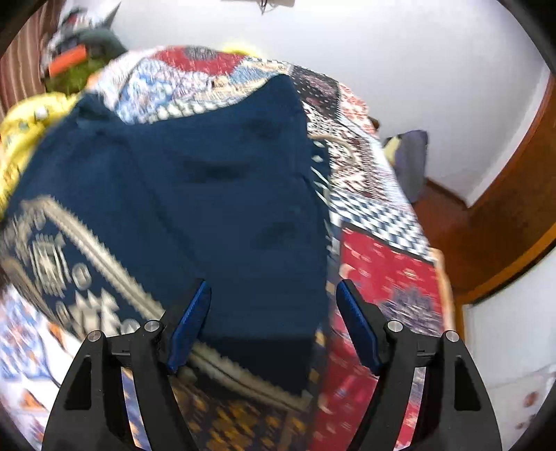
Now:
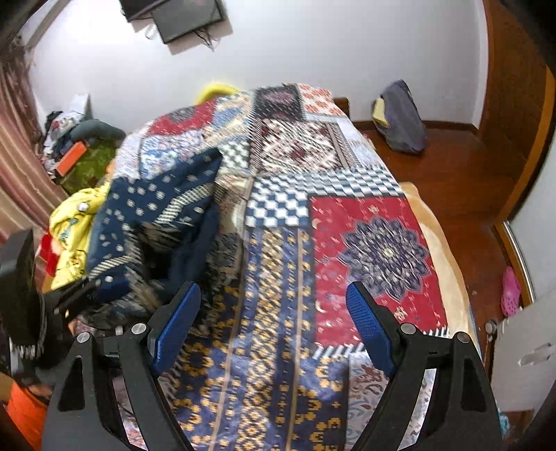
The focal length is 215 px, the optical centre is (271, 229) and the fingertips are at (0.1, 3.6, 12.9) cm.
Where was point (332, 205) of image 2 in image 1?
[370, 250]
